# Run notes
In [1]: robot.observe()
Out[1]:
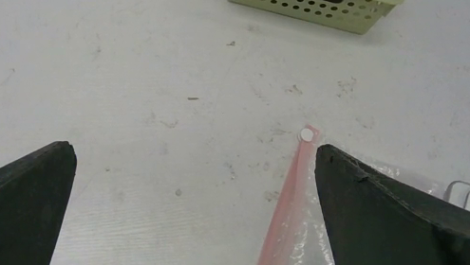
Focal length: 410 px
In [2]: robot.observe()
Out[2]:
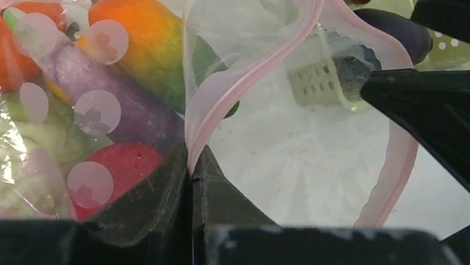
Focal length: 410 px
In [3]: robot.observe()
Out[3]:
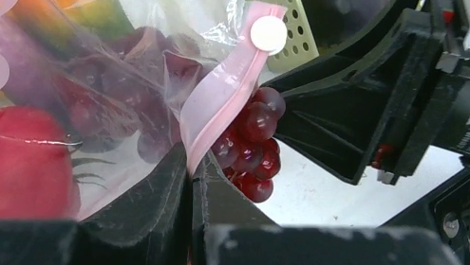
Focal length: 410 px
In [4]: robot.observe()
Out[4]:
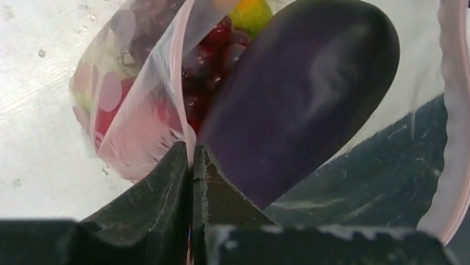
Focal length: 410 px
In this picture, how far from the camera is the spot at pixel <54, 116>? I'd say 388 millimetres.
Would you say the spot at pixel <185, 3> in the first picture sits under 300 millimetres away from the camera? No.
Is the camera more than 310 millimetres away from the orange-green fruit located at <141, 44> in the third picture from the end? No.
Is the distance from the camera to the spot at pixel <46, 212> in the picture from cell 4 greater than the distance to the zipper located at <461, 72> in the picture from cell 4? Yes.
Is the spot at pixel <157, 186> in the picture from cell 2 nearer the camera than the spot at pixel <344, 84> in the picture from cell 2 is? Yes.
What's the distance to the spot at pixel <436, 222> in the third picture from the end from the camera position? I'd say 495 millimetres.
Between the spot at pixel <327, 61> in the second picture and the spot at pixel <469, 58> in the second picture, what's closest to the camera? The spot at pixel <327, 61> in the second picture is closest.
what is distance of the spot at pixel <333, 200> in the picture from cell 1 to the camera Around 131 millimetres.
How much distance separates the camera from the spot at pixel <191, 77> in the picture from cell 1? The spot at pixel <191, 77> in the picture from cell 1 sits about 478 millimetres away.
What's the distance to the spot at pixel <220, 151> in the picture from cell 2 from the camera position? Looks like 395 millimetres.
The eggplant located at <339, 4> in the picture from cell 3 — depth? Estimated at 380 millimetres.
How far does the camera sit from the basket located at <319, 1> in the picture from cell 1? Its depth is about 500 millimetres.
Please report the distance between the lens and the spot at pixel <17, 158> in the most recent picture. About 381 millimetres from the camera.
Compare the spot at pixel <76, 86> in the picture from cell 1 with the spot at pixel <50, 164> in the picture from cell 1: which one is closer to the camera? the spot at pixel <50, 164> in the picture from cell 1
